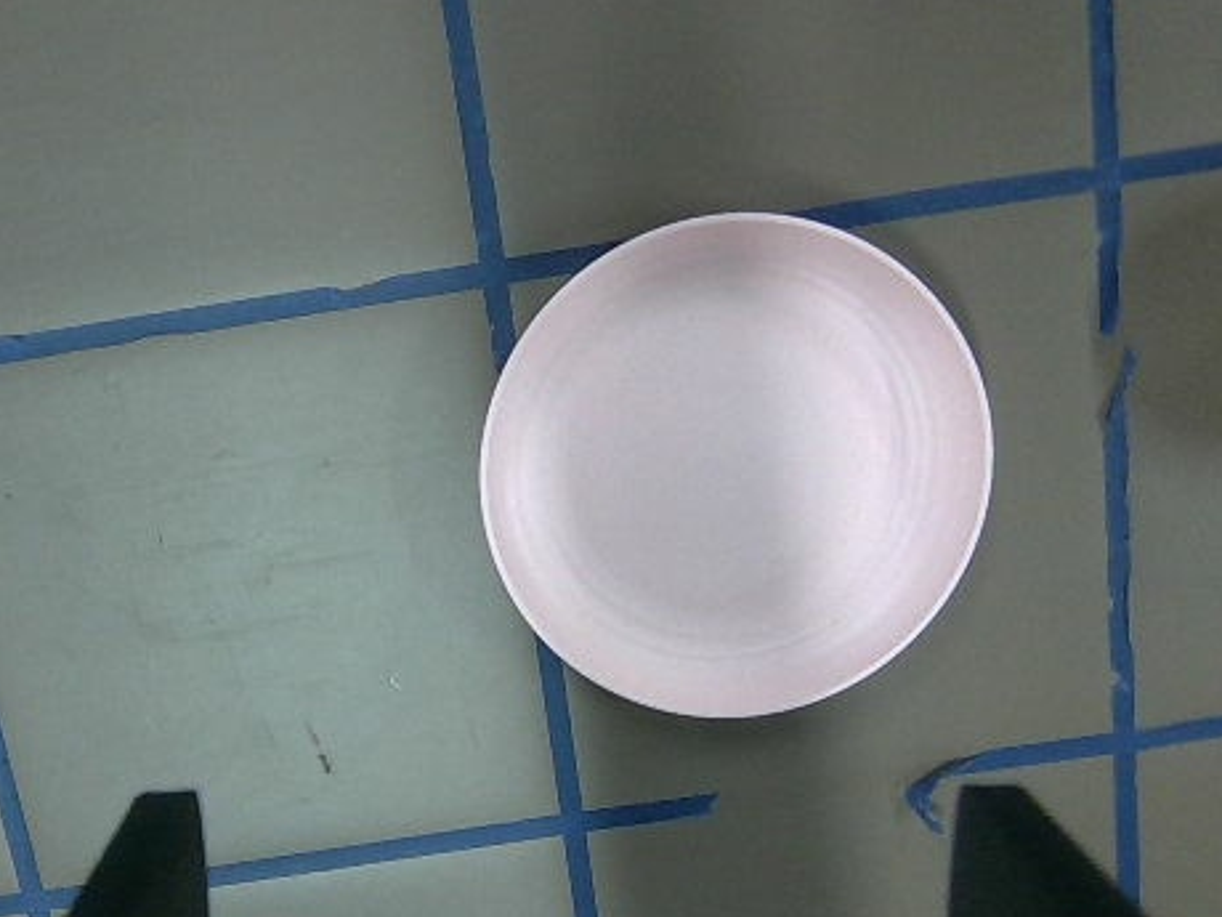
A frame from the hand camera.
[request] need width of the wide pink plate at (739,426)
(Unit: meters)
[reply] That'd be about 0.195 meters.
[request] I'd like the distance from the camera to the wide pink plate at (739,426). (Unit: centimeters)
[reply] The wide pink plate at (739,426) sits about 49.2 centimeters away.
